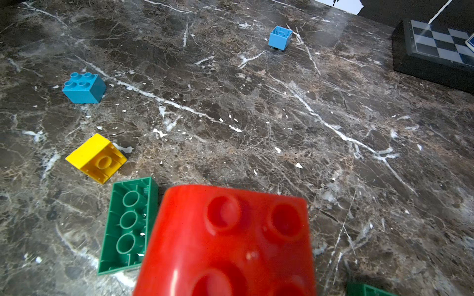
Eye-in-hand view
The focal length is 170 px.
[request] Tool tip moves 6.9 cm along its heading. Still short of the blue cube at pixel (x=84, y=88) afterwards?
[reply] yes
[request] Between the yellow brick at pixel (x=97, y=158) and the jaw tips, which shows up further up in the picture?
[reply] The yellow brick at pixel (x=97, y=158) is further up in the picture.
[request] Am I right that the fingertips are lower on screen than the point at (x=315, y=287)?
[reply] No.
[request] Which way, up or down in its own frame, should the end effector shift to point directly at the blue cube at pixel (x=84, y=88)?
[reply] Shift up.
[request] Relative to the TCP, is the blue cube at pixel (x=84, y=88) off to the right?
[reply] no
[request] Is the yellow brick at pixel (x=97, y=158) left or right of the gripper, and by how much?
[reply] 12.6 cm to the left.
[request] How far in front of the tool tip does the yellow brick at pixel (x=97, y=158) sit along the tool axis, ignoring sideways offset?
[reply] 7.0 cm more.
